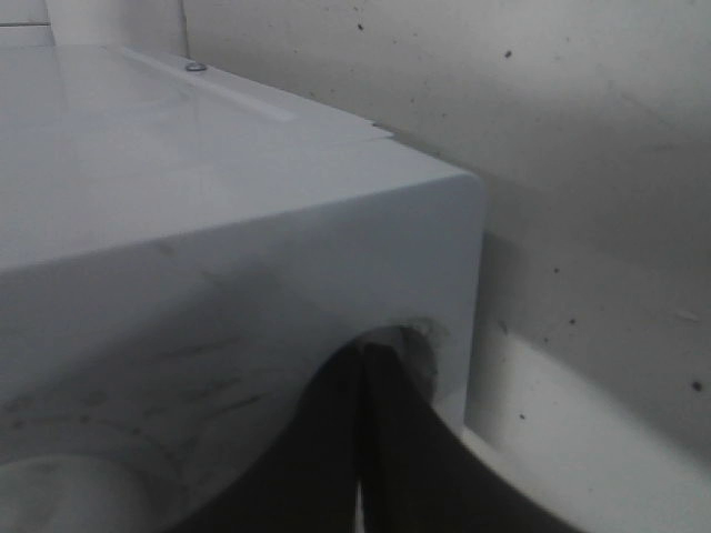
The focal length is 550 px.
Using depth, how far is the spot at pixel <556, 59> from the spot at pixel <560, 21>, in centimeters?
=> approximately 0.7 cm
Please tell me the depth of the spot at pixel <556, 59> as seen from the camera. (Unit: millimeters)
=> approximately 111 mm
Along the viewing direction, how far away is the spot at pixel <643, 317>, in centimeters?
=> approximately 10.7 cm
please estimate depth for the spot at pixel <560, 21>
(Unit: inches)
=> approximately 4.3 in
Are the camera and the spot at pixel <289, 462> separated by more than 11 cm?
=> no
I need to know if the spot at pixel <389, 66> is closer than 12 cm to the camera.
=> no
